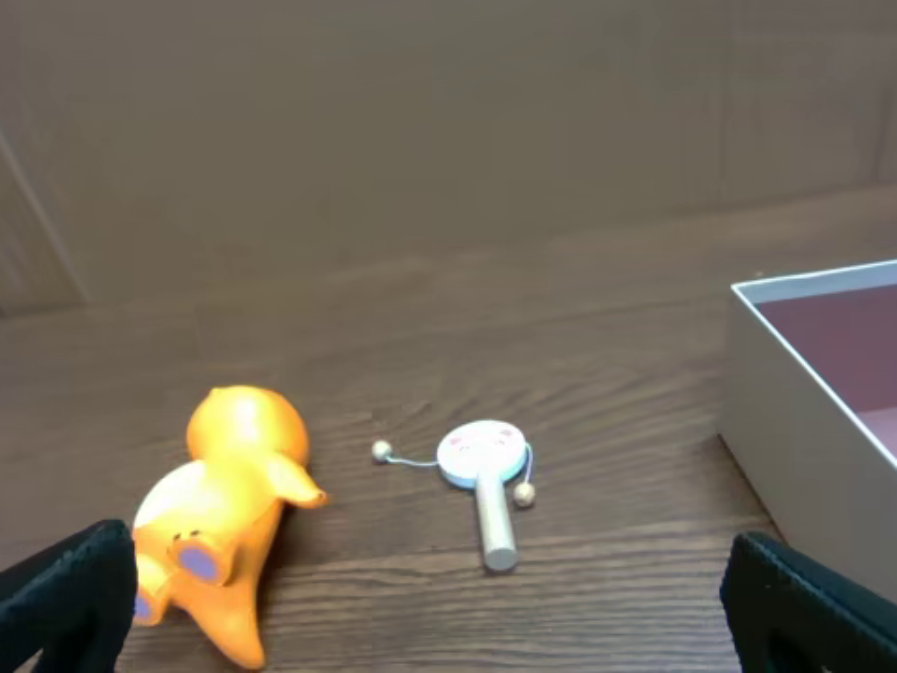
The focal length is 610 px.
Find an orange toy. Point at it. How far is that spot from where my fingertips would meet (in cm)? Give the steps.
Where the fingertips would meet: at (429, 552), depth ≈ 9.5 cm
Orange toy: at (210, 513), depth ≈ 24.7 cm
Ahead = object depth - fingertip depth = 24.7 - 9.5 = 15.2 cm
Right of the fingertips ≈ -9.1 cm
Down from the fingertips ≈ 3.8 cm
Straight-line distance = √(ahead² + right² + down²) = √(15.2² + (-9.1)² + 3.8²) = 18.1 cm
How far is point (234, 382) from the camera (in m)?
0.468
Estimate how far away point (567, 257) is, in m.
0.548
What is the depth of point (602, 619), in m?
0.252
